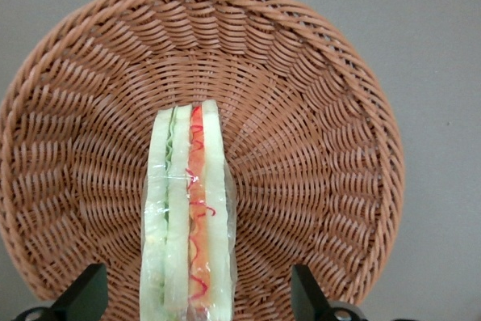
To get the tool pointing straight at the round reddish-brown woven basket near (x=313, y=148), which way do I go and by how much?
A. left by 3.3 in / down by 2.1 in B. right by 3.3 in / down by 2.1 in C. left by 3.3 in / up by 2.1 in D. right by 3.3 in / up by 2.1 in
D
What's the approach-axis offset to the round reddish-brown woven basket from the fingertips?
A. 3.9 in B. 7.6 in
A
